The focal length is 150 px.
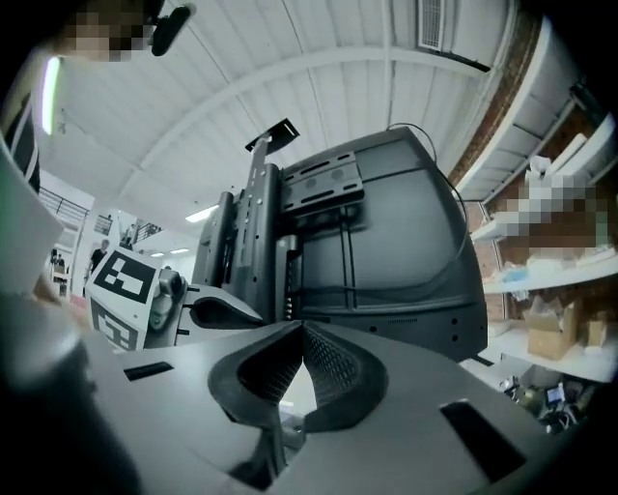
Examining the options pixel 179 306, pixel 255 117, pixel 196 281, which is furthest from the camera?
pixel 255 117

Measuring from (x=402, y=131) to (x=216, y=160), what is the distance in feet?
7.223

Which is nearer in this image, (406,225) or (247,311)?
(247,311)

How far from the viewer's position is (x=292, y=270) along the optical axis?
380mm

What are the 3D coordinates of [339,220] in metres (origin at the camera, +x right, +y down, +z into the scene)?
(0.085, -0.070, 0.369)

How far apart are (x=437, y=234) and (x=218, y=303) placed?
0.411 m

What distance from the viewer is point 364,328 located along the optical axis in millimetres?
239

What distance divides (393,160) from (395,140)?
0.107 m

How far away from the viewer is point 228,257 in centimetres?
48.8

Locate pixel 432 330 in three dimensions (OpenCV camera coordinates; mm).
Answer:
(215, 142, 183)

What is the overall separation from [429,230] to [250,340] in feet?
1.167

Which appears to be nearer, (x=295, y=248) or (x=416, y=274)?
(x=416, y=274)

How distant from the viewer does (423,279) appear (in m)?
0.233

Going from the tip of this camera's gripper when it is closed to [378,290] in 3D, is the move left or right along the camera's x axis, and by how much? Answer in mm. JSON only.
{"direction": "right", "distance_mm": 151}

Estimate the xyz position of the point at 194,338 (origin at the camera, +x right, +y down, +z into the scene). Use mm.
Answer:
(-117, 95, 114)

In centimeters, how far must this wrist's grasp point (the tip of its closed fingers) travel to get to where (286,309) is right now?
25.4

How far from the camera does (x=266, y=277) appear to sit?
0.285 metres

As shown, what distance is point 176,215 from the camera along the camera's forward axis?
2.681 metres

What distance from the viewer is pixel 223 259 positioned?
0.420 meters

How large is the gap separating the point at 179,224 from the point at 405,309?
4639 millimetres

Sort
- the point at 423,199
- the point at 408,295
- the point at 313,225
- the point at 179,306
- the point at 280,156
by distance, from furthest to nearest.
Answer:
1. the point at 280,156
2. the point at 313,225
3. the point at 423,199
4. the point at 408,295
5. the point at 179,306

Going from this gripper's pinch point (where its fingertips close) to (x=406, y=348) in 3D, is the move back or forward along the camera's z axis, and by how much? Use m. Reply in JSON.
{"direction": "back", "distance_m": 0.050}

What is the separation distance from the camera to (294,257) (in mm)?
393

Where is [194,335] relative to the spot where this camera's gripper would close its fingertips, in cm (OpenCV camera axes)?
(-11.2, 4.0, 1.0)

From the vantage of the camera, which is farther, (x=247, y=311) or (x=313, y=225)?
(x=313, y=225)

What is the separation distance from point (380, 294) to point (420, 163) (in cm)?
36.1

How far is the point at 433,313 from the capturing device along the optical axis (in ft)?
0.634
